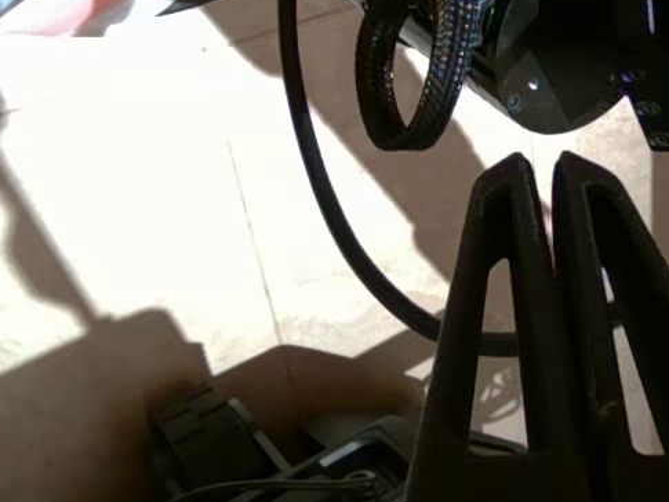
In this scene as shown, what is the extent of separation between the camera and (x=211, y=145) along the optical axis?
726 mm

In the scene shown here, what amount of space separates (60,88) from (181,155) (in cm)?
10.3

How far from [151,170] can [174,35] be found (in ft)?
0.34

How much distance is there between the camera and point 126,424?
786mm

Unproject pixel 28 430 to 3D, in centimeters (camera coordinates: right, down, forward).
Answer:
(-23.6, 14.0, 74.6)

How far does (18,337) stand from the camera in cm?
71.2

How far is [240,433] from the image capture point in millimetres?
716

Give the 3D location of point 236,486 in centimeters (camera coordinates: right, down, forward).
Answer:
(-6.4, 15.7, 62.3)

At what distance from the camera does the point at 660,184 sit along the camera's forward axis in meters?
1.01

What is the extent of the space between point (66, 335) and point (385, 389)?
1.065 ft

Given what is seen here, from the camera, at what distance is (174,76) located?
0.69 meters

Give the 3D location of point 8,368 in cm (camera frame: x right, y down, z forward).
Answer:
(-24.2, 8.7, 71.8)

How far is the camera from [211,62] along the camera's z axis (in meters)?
0.70

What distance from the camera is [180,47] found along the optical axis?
0.68m

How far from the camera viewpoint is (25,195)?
67.5 cm
